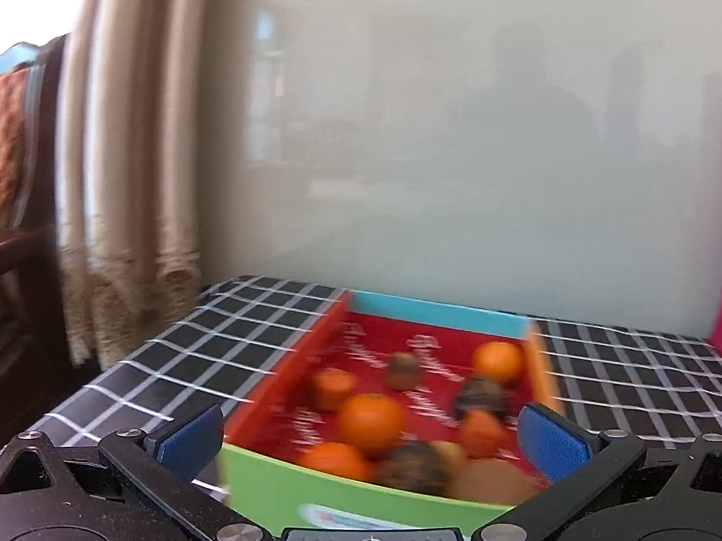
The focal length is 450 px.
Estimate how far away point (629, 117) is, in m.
0.489
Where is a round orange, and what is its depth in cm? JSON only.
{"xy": [370, 423], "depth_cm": 26.4}
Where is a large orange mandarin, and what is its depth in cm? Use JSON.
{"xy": [334, 458], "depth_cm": 22.4}
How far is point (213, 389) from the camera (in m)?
0.340
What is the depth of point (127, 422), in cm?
28.1
